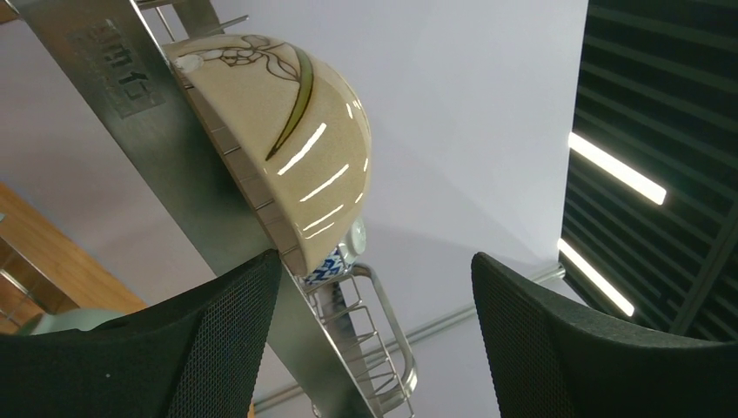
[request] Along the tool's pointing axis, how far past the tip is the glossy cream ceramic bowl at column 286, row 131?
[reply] 23 millimetres
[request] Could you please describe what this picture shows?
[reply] A tilted view from a gripper with two dark fingers shows a metal rack holding a cream bowl with a floral design and a blue-and-white piece of dishware behind it, with a pale wall and two bright ceiling lights in the background.
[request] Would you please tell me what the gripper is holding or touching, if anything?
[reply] The gripper does not appear to be holding anything, as the space between its fingers is empty.
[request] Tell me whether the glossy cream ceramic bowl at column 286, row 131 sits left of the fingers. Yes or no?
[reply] yes
